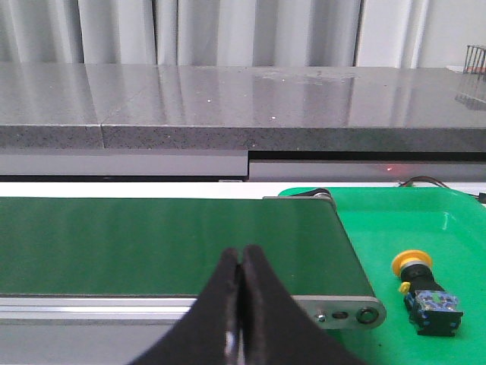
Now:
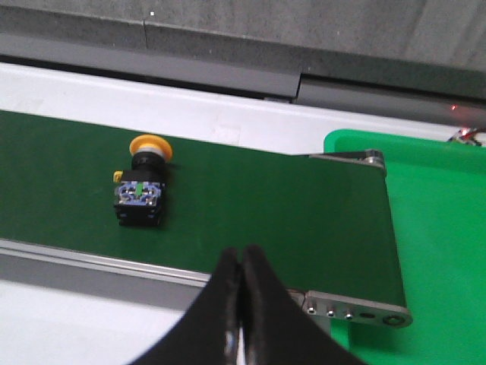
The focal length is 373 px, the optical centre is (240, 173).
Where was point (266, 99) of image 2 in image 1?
[220, 181]
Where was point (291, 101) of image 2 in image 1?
[243, 180]
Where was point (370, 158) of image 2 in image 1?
[319, 194]
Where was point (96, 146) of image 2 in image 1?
[50, 214]
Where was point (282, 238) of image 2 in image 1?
hidden
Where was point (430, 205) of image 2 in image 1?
[388, 241]
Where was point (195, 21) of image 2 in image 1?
[148, 121]
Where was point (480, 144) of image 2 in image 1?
[419, 189]
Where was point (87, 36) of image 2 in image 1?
[48, 143]
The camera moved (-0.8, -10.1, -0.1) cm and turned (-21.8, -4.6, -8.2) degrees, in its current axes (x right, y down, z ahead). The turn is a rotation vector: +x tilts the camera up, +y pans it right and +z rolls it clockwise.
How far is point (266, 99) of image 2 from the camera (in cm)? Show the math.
Same point in image 1: (220, 181)
Lens distortion: small
With the camera's turn undone = (220, 181) rotated by (21.8, 4.6, 8.2) degrees = (260, 33)
Disparity in y = 33 - 99 = -66 px
Pixels from centre = 33 - 173 = -140 px
Depth = (focal length * move down - pixels from centre * move ahead) / disparity = (373 * (-10.1) - (-140) * (-0.1)) / (-66) = (-3767.3 - 14) / (-66) = -3781.3 / (-66) = 57.3 cm
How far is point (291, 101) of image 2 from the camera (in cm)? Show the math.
Same point in image 1: (243, 180)
Lens distortion: small
With the camera's turn undone = (243, 180) rotated by (21.8, 4.6, 8.2) degrees = (284, 35)
Disparity in y = 35 - 101 = -66 px
Pixels from centre = 35 - 173 = -138 px
Depth = (focal length * move down - pixels from centre * move ahead) / disparity = (373 * (-10.1) - (-138) * (-0.1)) / (-66) = (-3767.3 - 13.8) / (-66) = -3781.1 / (-66) = 57.3 cm
